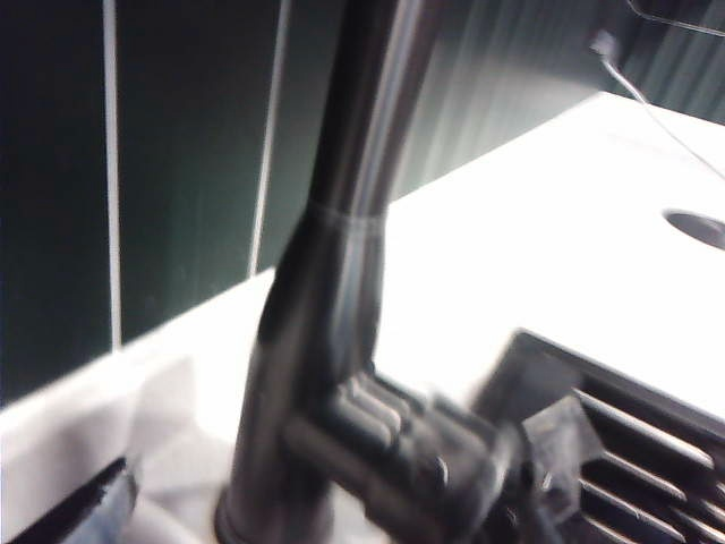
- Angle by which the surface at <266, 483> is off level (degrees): 89°
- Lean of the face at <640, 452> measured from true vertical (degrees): 1°
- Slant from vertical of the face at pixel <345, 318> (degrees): 9°
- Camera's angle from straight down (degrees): 61°
